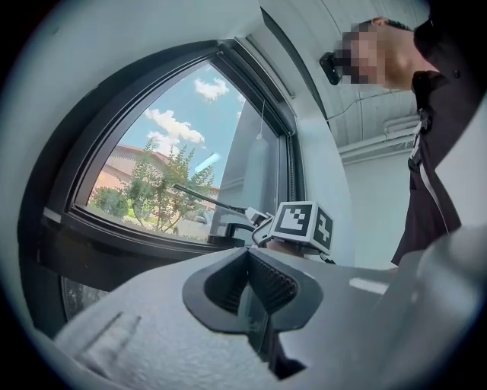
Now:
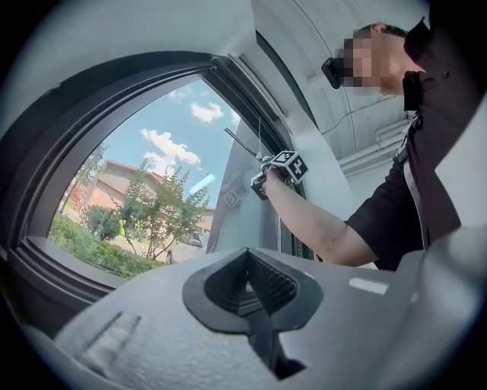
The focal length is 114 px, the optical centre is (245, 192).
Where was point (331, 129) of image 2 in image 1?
[338, 114]
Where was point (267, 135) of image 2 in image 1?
[271, 117]
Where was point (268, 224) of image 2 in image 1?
[266, 199]
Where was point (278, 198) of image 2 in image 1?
moved
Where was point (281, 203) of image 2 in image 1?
moved
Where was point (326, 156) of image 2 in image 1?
[326, 140]
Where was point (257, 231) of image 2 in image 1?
[256, 205]
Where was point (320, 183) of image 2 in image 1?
[318, 166]
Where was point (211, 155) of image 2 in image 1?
[218, 135]
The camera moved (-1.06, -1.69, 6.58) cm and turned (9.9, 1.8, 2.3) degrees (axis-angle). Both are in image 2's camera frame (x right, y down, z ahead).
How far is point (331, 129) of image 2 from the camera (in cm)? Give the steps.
Match in image 1: (338, 114)
Lens distortion: too large to triangulate
Depth ≈ 130.2 cm
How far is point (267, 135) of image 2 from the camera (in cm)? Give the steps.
Match in image 1: (271, 117)
Lens distortion: too large to triangulate
Depth ≈ 63.9 cm
